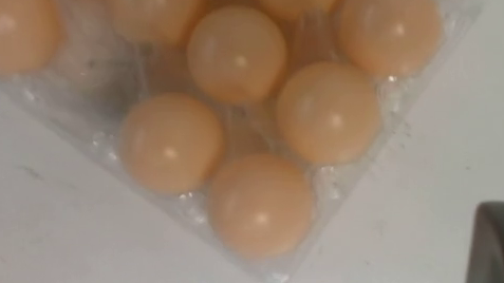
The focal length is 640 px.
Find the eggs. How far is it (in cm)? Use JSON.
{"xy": [235, 54], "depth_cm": 26.6}
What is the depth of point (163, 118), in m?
0.262
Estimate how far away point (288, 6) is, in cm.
28.0
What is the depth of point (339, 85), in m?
0.261
